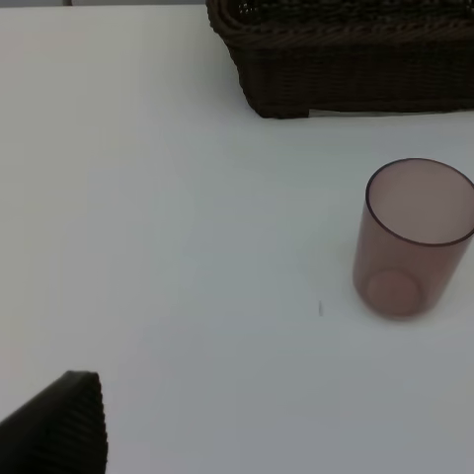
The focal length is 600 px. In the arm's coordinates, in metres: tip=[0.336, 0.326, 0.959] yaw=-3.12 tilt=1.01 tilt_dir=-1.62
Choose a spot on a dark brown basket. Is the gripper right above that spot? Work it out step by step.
Dark brown basket: pixel (375, 69)
Where the gripper would land: below the image
Offset right in the image ≈ 0.099 m
Offset up in the image ≈ 0.344 m
Image right, in the arm's axes = (cos(yaw), sin(yaw)) = (cos(-3.12), sin(-3.12)) = (-1.000, -0.022)
Image up, in the arm's axes = (-sin(yaw), cos(yaw)) = (0.022, -1.000)
Move = offset right × image right + offset up × image up = 0.099 × (-1.000, -0.022) + 0.344 × (0.022, -1.000) = (-0.091, -0.346) m
New position = tip + move = (0.336, 0.326) + (-0.091, -0.346) = (0.245, -0.020) m
Length of the move = √((-0.091)² + (-0.346)²) = 0.358 m
Lined up (within 0.02 m)? 0.358 ≥ 0.02, so no
